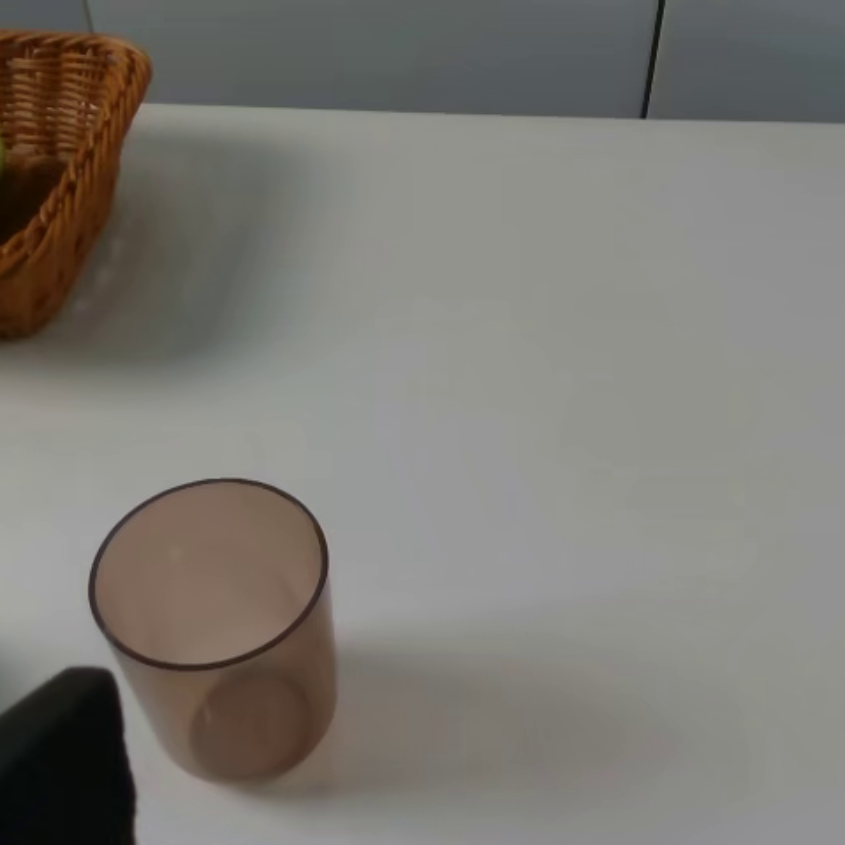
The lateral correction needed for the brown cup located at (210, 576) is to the left.
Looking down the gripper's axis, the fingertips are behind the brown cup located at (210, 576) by 223 mm.
